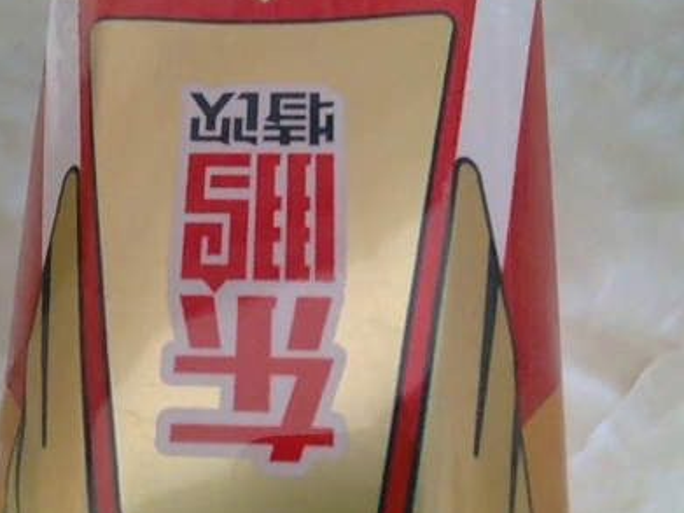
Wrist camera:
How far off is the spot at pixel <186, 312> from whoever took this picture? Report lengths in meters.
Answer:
0.062 m, roughly.
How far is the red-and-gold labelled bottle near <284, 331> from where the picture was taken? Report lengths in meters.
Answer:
It's roughly 0.063 m from the lens.
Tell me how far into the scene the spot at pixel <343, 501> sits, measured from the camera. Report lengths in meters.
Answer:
The spot at pixel <343, 501> sits about 0.059 m away.
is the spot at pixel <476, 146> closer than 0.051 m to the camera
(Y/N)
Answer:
N
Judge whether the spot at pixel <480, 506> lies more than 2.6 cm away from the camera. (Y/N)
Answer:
Y
